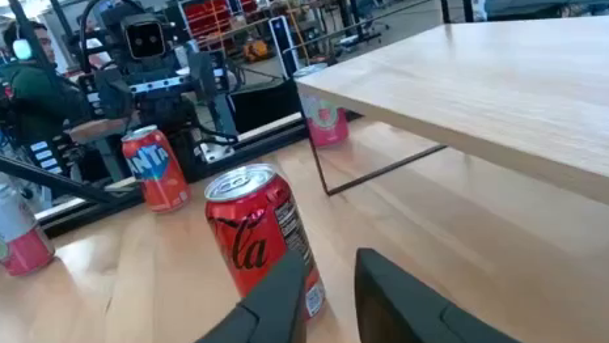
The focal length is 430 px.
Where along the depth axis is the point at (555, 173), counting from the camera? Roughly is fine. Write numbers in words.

sixteen centimetres

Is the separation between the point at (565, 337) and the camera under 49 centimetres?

yep

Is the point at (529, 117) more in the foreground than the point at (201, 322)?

yep

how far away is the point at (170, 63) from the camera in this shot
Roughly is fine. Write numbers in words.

fifty-five centimetres

